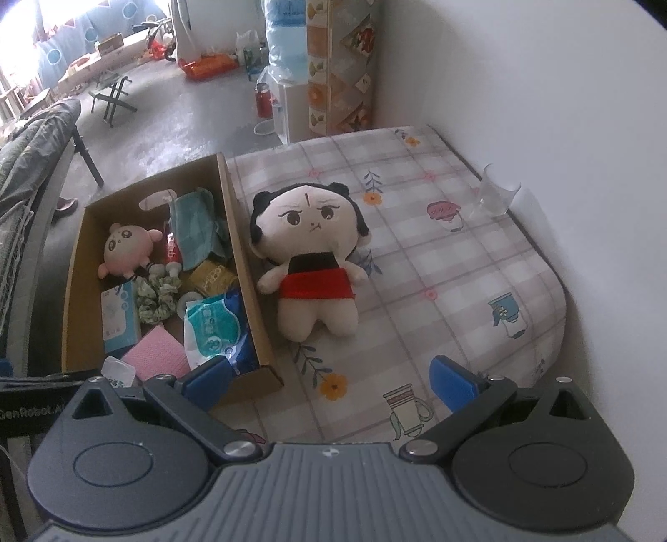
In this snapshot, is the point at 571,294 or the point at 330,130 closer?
the point at 571,294

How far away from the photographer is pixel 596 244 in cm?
36.8

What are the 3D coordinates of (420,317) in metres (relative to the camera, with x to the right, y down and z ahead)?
(0.121, 0.043, 0.420)

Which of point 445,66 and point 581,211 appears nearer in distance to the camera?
point 581,211

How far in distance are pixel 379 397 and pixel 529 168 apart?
47.0 cm

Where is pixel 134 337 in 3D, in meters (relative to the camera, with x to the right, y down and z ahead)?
(-0.292, 0.075, 0.390)

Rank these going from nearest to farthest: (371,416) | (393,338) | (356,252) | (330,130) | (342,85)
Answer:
1. (371,416)
2. (393,338)
3. (356,252)
4. (342,85)
5. (330,130)

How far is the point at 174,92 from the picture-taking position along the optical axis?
165.1 centimetres

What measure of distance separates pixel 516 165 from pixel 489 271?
22.8cm

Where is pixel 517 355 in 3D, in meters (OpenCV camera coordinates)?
(0.277, 0.104, 0.401)

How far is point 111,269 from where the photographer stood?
16.70 inches

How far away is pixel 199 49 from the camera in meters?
1.70

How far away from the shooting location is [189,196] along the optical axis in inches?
19.24

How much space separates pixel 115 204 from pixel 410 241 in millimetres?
514

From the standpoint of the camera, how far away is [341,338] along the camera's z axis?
16.04 inches

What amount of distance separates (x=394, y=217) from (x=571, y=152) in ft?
1.10

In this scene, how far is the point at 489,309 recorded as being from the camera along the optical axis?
1.382ft

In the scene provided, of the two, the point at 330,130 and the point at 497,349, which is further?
the point at 330,130

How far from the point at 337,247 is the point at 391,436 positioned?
0.797 ft

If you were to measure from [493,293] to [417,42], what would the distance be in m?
0.61

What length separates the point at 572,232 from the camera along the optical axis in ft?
1.35

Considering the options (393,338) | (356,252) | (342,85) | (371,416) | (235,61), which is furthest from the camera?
(235,61)

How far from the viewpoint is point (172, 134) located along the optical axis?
53.57 inches
